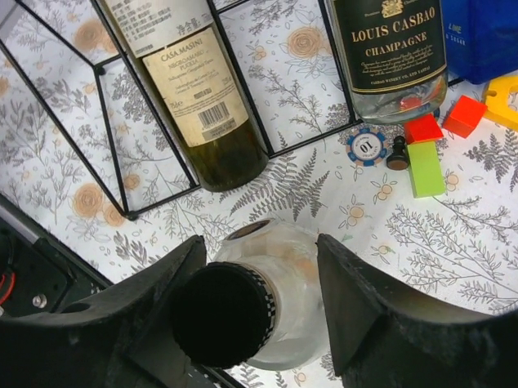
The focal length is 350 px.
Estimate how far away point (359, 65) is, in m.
0.285
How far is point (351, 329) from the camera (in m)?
0.096
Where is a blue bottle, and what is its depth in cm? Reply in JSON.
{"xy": [494, 28], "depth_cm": 29.4}
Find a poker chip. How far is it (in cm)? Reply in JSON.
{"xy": [367, 151], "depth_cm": 35.2}
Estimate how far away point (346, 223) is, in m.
0.344
